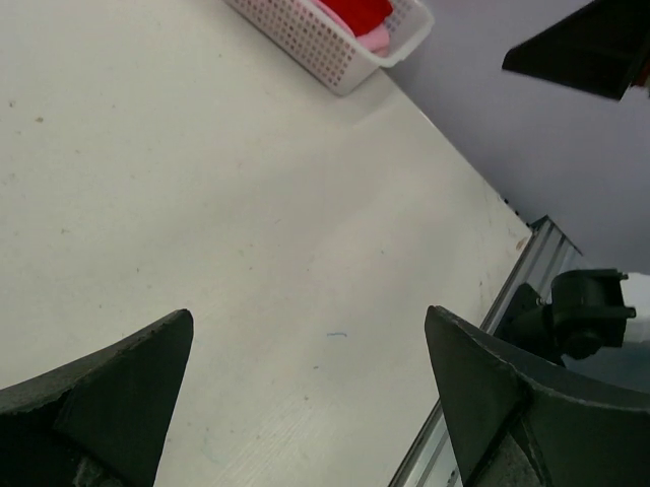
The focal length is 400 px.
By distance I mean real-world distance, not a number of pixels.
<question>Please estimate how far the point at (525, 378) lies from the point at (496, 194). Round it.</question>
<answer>about 0.69 m</answer>
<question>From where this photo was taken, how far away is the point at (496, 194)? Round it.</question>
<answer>about 0.71 m</answer>
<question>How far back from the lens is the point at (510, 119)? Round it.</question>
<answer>about 0.69 m</answer>
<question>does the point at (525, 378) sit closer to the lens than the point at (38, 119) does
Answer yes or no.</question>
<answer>yes</answer>
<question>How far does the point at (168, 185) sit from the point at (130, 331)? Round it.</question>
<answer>about 0.16 m</answer>
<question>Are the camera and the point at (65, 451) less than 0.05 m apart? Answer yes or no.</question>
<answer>no</answer>
